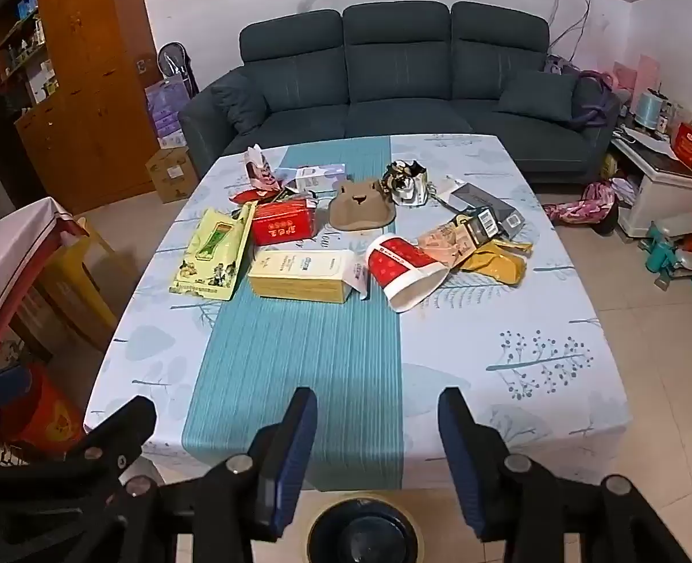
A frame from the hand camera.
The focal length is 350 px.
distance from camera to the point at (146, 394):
0.36 meters
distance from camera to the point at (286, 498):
0.08 meters
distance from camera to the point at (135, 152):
2.01 meters
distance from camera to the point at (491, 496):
0.07 meters
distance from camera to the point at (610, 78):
1.20 meters
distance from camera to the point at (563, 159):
1.30 meters
